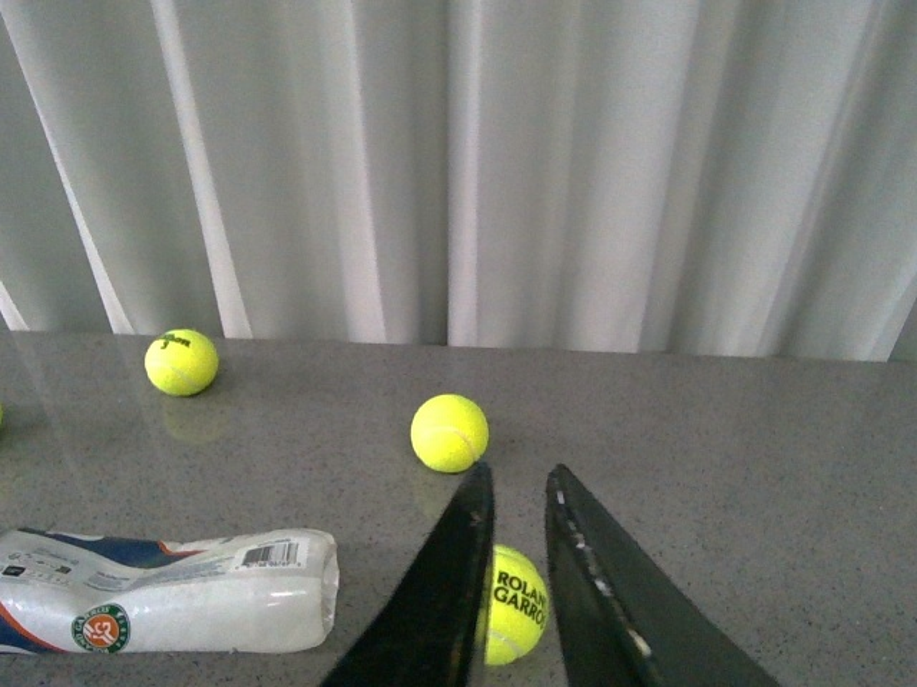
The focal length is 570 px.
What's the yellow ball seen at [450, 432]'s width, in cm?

About 6.4 cm

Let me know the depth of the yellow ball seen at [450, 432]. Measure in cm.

About 46.9 cm

